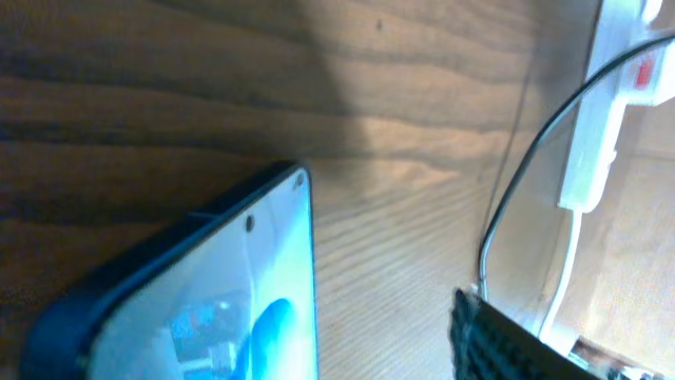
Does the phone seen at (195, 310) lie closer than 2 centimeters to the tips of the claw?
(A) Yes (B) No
B
